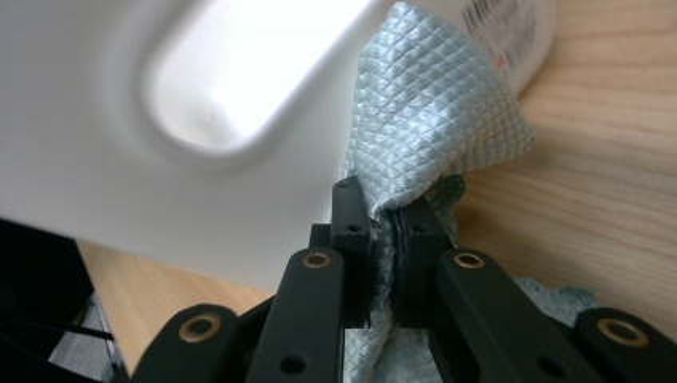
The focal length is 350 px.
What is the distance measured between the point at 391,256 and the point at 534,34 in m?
0.11

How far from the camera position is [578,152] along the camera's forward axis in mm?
123

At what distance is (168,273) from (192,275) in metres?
0.03

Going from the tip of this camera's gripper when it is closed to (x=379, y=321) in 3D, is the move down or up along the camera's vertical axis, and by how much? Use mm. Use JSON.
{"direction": "down", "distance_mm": 26}

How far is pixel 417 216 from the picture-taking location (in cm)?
8.2

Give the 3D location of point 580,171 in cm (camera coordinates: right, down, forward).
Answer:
(8.4, -0.7, 12.0)

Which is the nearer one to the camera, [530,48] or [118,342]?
[530,48]

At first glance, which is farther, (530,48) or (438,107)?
(530,48)

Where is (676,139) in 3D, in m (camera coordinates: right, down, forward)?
(0.106, -0.016, 0.108)

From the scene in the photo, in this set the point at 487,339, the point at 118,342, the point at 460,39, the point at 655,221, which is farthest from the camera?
the point at 118,342

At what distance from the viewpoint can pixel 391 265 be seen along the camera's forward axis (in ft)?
0.28

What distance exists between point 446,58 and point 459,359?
66mm

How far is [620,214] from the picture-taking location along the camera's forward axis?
108mm

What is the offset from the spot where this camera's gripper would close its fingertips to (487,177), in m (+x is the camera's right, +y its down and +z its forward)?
(0.051, -0.012, 0.026)

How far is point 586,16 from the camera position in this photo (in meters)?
0.14

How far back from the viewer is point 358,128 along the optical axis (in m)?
0.09

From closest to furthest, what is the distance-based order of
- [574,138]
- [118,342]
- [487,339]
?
[487,339]
[574,138]
[118,342]

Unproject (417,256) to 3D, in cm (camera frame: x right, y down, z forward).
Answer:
(1.7, 1.4, 7.6)

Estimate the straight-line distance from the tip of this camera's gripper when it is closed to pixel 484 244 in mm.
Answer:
50

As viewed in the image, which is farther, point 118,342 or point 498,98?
point 118,342

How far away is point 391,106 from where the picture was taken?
0.09 m

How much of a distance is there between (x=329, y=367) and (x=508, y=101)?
0.249 ft

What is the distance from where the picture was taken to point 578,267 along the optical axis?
0.11m

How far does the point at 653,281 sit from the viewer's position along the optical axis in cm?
9.7

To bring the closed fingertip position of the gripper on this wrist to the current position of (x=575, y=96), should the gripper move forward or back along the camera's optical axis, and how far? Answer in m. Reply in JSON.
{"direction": "forward", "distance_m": 0.020}

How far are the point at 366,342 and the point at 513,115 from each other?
69 millimetres
